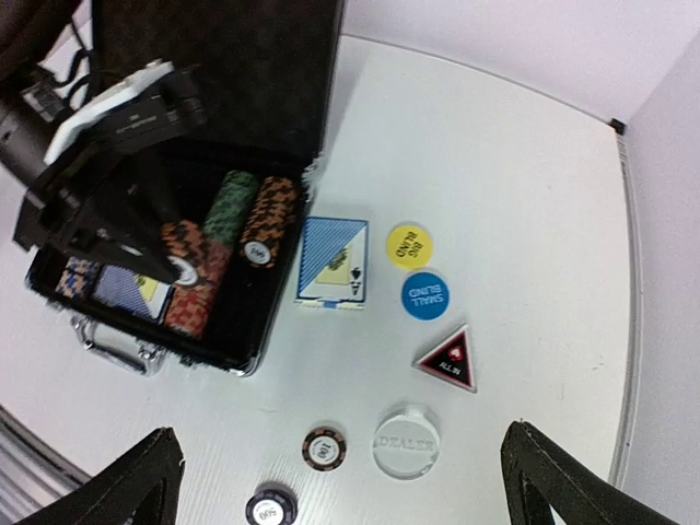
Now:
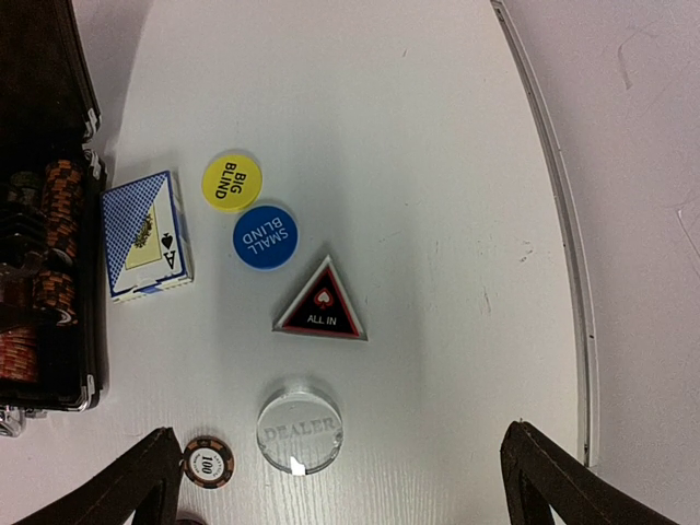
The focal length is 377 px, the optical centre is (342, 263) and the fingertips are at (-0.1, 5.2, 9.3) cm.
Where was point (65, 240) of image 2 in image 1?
[272, 241]
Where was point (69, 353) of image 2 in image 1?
[242, 328]
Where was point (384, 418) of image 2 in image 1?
[469, 454]
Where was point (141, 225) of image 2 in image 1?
[337, 254]
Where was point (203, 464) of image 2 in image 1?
[320, 449]
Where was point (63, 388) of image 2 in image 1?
[234, 353]
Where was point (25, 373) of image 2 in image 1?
[196, 329]
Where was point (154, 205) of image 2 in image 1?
[352, 243]
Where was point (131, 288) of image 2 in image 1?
[316, 298]
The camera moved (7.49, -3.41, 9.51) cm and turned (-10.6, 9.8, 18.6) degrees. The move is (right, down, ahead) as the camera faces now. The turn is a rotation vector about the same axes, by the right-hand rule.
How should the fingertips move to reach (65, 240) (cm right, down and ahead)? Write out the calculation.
Same point in image 1: (272, 241)
Lens distortion: too large to triangulate
Estimated depth ≈ 23.2 cm
Right of the camera ≈ -21.0 cm
Down from the camera ≈ -1.7 cm
Offset = (right, down, depth) − fingertips = (-21.0, -1.7, 23.2) − (-0.1, 5.2, 9.3) = (-20.9, -6.9, 13.9) cm
If I closed now, would that point be between the fingertips? no
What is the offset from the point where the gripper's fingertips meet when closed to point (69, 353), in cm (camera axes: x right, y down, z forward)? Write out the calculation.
Same point in image 1: (242, 328)
Lens distortion: too large to triangulate
Estimated depth ≈ 23.1 cm
Right of the camera ≈ -20.9 cm
Down from the camera ≈ 7.0 cm
Offset = (right, down, depth) − fingertips = (-20.9, 7.0, 23.1) − (-0.1, 5.2, 9.3) = (-20.8, 1.8, 13.8) cm
If I closed now, would that point be between the fingertips? no
